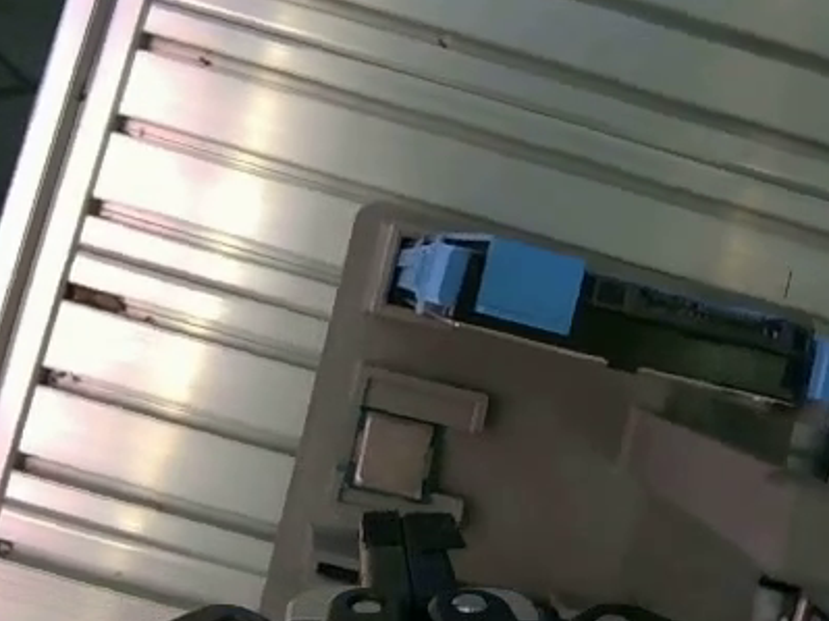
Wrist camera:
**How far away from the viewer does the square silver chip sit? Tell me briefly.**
It's 35.7 centimetres away.

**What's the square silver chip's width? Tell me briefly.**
Maybe 3.3 centimetres.

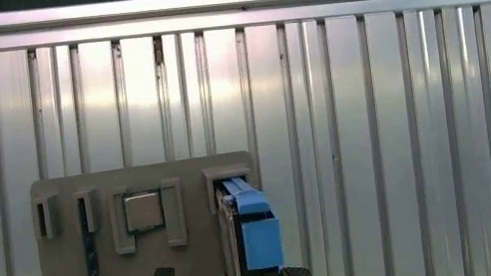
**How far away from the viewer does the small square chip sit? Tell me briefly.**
It's 35.5 centimetres away.

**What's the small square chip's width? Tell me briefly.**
Maybe 3.1 centimetres.

